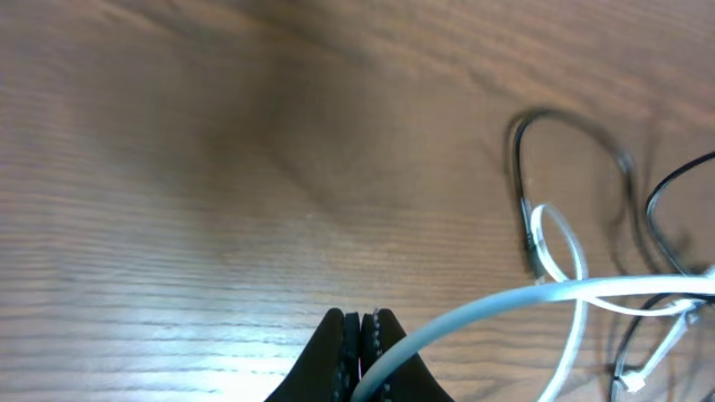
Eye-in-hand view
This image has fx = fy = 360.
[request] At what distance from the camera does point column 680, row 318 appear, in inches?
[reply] 11.0 inches
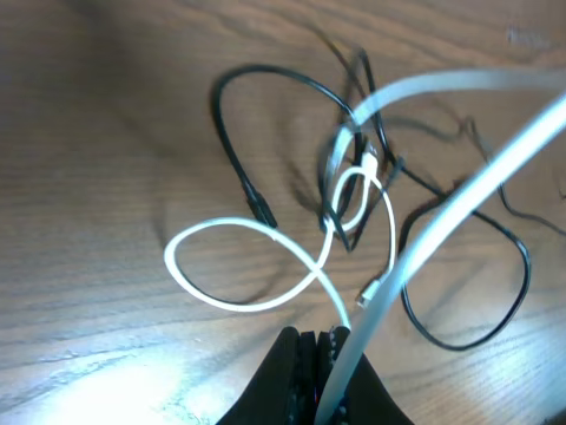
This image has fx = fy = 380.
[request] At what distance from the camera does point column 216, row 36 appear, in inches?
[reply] 9.4 inches
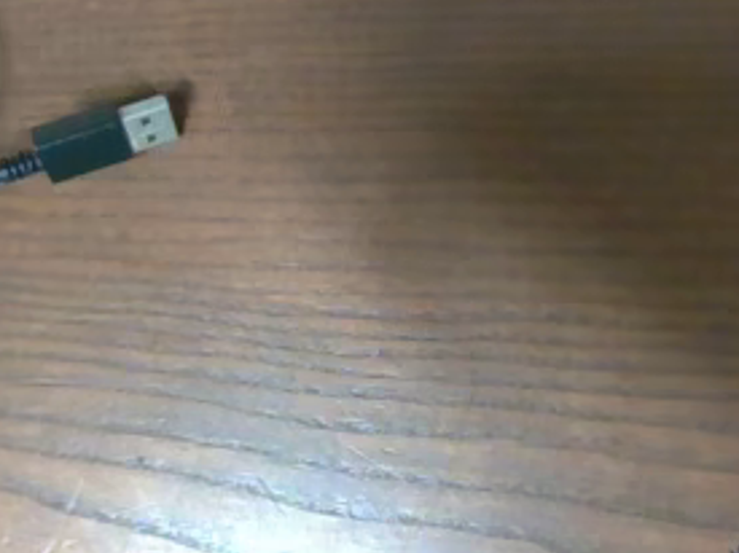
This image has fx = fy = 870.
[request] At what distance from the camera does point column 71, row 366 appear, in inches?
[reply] 8.4 inches
